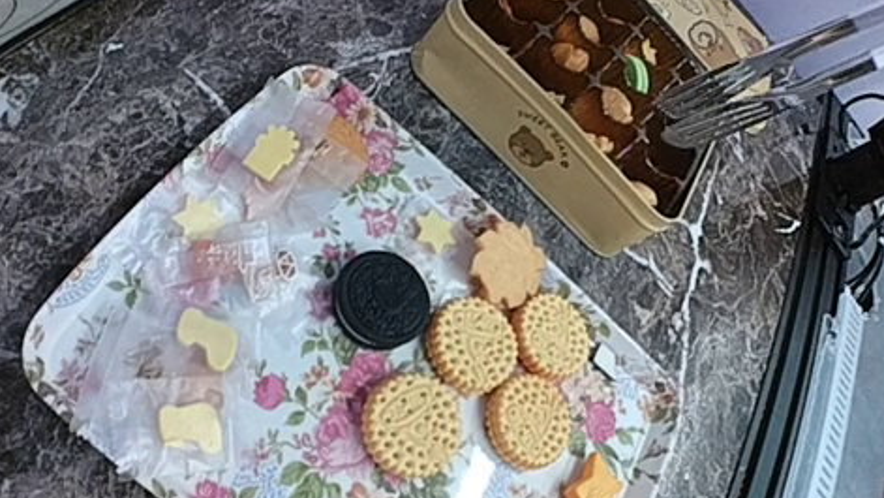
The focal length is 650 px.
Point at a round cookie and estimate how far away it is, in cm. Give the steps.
Pixel: (410, 416)
Edges: (411, 376), (411, 478)
Span in the image = 478 − 376 = 102 px
True span ≈ 4.5 cm
Distance = focal length × true span ÷ span in the image = 650 × 4.5 ÷ 102 = 28.7 cm
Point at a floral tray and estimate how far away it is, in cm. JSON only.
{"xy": [297, 485], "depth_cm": 25.8}
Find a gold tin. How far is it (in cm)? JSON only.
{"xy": [488, 59], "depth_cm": 32.7}
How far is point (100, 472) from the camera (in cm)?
21.9
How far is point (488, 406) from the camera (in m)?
0.313
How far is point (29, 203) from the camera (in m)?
0.227
